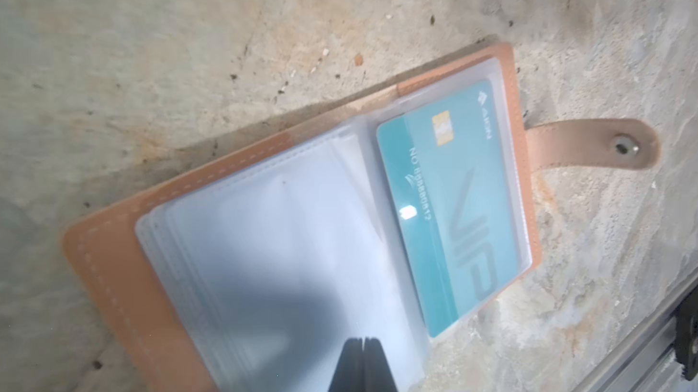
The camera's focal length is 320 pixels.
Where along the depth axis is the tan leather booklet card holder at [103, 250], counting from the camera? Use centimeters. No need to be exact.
Approximately 8 centimeters.

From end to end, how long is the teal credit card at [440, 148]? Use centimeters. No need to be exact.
Approximately 9 centimeters.

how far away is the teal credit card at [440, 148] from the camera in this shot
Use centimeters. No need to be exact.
Approximately 12 centimeters.

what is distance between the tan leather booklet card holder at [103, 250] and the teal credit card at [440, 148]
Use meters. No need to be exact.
Approximately 0.11 meters.

